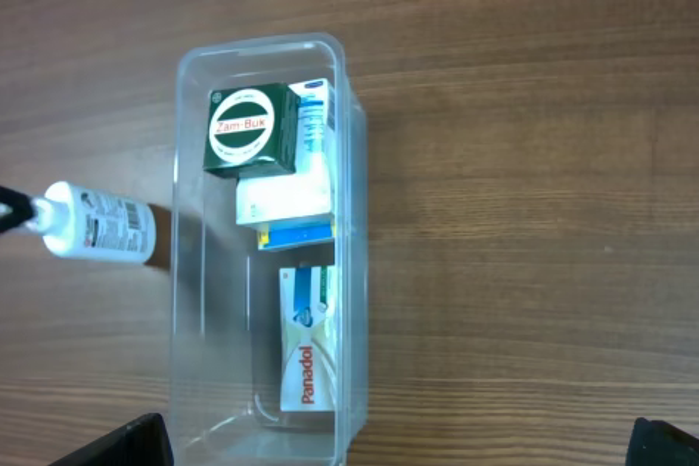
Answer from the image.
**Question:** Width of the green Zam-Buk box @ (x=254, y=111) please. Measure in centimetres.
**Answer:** 6.7 cm

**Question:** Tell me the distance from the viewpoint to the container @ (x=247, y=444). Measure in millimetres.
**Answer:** 388 mm

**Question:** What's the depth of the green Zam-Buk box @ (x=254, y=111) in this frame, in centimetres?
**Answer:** 34.4 cm

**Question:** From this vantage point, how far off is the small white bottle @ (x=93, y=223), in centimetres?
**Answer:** 38.8 cm

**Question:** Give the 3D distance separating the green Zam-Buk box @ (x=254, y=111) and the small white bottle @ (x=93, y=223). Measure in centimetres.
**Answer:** 17.2 cm

